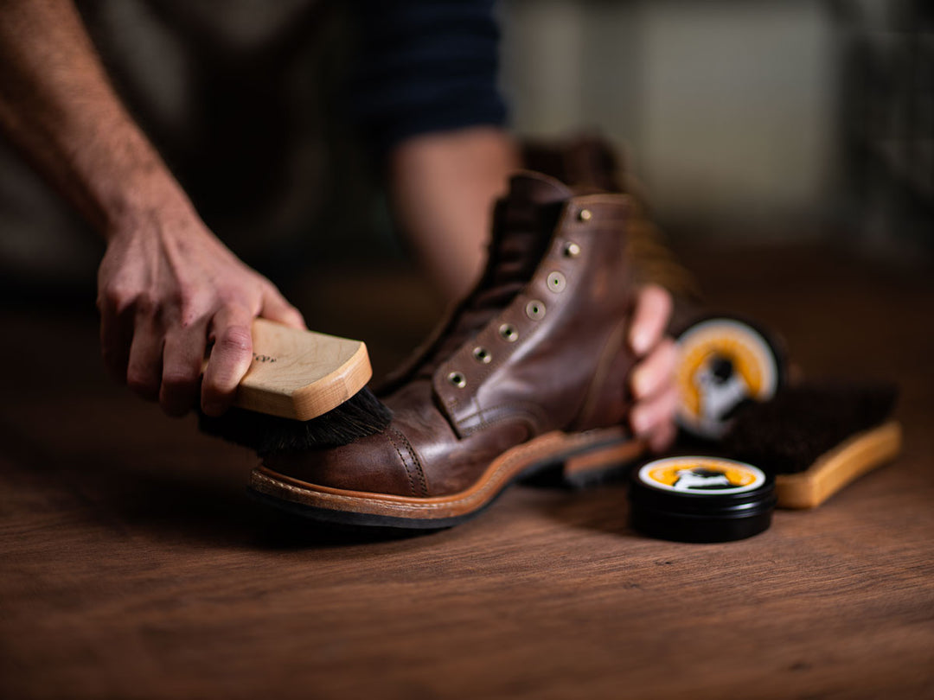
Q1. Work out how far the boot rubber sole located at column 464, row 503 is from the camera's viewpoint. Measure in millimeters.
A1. 854 millimeters

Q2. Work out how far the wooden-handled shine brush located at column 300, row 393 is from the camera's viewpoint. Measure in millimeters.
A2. 774 millimeters

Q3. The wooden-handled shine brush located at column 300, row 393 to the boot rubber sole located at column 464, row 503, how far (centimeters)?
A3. 14.1 centimeters

